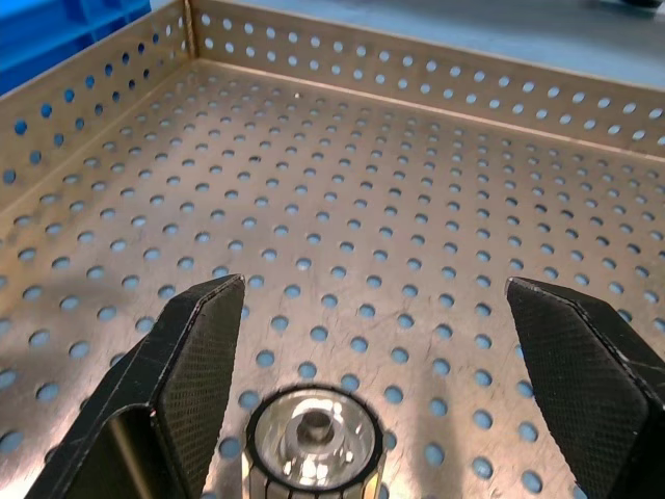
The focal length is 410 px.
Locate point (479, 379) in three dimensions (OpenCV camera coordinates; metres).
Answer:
(0.055, 0.046, 0.143)

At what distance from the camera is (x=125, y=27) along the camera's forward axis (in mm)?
217

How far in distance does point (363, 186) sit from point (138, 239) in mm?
108

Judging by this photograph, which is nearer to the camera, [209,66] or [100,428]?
[100,428]

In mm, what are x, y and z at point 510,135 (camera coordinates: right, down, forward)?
(116, -71, 253)

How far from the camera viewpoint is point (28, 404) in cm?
12.3

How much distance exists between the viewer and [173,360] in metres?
0.07

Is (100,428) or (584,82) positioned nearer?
(100,428)

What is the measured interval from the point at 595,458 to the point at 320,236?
0.425 ft

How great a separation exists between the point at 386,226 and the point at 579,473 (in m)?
0.13

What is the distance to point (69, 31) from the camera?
0.672 ft

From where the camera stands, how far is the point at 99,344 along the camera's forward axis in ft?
0.45

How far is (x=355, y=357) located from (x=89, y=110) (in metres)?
0.18

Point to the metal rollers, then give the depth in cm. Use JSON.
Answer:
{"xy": [309, 438], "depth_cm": 10.1}

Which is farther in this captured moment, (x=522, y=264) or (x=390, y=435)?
(x=522, y=264)

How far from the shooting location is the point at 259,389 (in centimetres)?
13.2

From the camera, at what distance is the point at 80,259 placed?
162 millimetres

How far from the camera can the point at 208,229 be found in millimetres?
179
